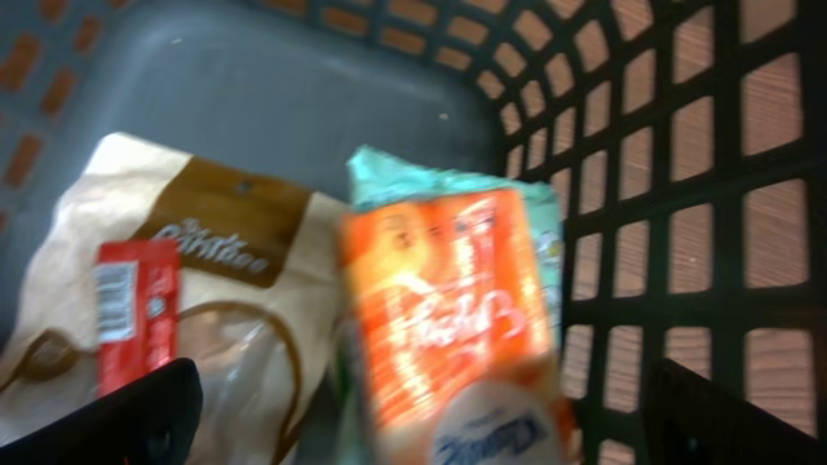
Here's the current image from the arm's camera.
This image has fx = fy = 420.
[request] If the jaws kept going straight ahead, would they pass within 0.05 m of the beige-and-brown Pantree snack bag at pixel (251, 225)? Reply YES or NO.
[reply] NO
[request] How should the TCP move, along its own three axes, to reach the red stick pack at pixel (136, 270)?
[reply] left: 0.119 m, down: 0.021 m and forward: 0.083 m
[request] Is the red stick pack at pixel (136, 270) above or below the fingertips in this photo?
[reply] above
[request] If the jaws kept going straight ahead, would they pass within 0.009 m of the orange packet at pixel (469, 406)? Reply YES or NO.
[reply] NO
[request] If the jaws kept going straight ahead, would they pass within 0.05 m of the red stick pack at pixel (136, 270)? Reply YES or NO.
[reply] NO
